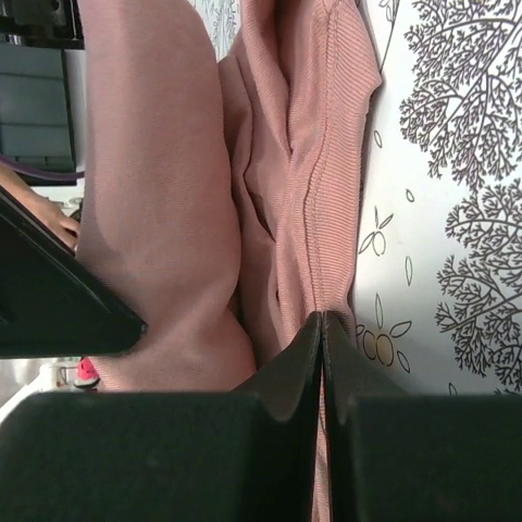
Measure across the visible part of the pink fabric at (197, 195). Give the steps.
Actual size ≈ 8.7 cm
Edge pixels: (85, 195), (358, 195)
Size in the image = 358 − 85 = 273 px
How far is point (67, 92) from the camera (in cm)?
204.2
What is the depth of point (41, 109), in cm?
198.1
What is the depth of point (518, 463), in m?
0.03
